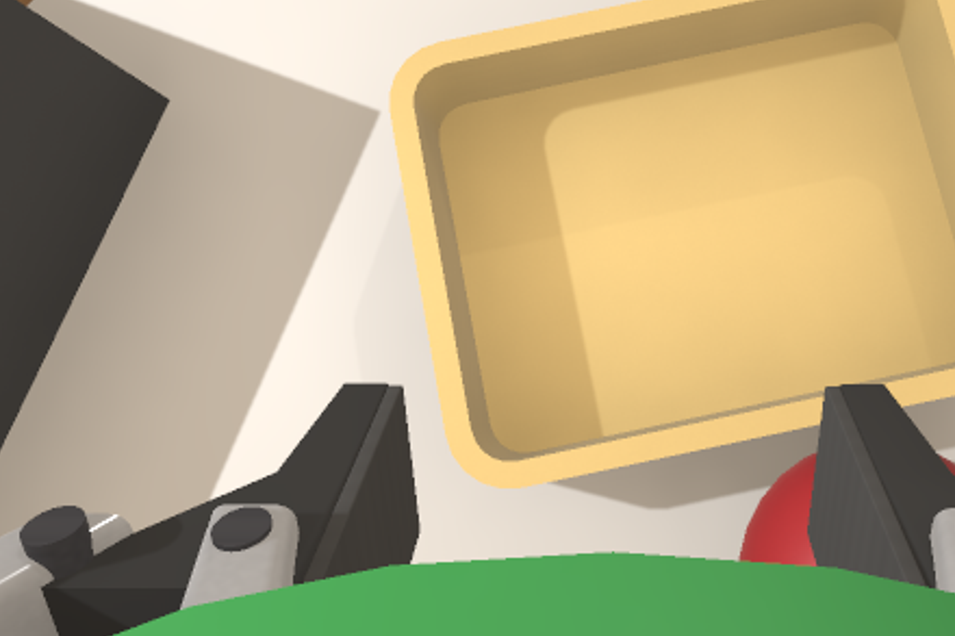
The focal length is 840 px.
How far is it from the fingertips to the tray at (712, 218)? Tell me briefly.
Answer:
About 11.7 centimeters from the tray at (712, 218).
is the gripper right of the spot at pixel (508, 550)
Answer:
yes
For the spot at pixel (584, 168), what's the left/right correction for the gripper? Tell me briefly.
Answer:
About 0.7 centimeters left.
I want to point straight at the spot at pixel (508, 550). In my camera view, up or down? Answer in a sentence.
Answer:
The answer is down.
